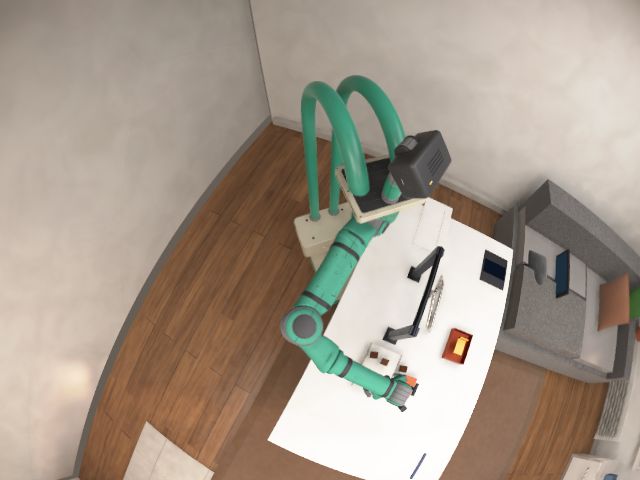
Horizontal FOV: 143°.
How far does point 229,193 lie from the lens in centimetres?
239.7

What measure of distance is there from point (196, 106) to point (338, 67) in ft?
4.115

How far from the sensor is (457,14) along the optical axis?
1018 millimetres

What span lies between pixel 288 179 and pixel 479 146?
71.84 inches

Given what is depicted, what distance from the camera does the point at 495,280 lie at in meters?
1.215

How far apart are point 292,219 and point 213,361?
139.2cm

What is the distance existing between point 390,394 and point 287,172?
2218 millimetres

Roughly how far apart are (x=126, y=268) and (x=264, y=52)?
2341mm

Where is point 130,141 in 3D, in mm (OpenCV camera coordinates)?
(-1330, -691, 1360)

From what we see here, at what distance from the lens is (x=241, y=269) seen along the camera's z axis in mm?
2078

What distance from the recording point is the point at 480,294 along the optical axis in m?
1.196

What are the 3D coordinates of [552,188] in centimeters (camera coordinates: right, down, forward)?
(182.4, -40.4, 139.3)

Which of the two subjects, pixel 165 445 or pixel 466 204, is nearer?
pixel 165 445

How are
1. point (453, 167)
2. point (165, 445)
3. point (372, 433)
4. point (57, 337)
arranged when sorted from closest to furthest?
point (372, 433) < point (57, 337) < point (165, 445) < point (453, 167)

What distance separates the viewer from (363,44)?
5.107 ft

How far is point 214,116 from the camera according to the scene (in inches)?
80.83

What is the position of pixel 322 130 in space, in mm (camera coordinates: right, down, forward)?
(27, -1188, 2606)

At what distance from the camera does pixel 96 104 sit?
97.2 cm

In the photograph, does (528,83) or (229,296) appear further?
(229,296)

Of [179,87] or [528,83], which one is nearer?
[528,83]

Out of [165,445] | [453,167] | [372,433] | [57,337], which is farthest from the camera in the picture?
[453,167]

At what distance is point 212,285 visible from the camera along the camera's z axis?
2022 millimetres

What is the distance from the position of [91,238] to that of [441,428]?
2.459 m
